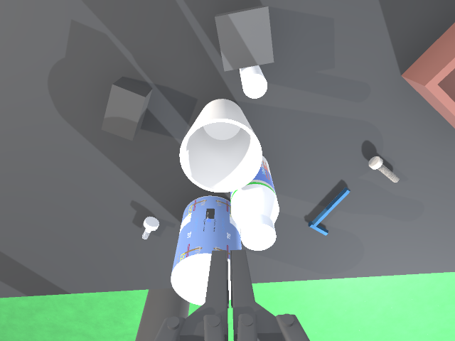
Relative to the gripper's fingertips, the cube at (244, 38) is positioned 1.6 cm right, 8.9 cm up and 17.2 cm forward.
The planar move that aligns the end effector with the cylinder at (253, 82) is 2.2 cm right and 5.8 cm up.
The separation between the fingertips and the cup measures 19.6 cm.
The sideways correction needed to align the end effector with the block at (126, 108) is 9.7 cm left.
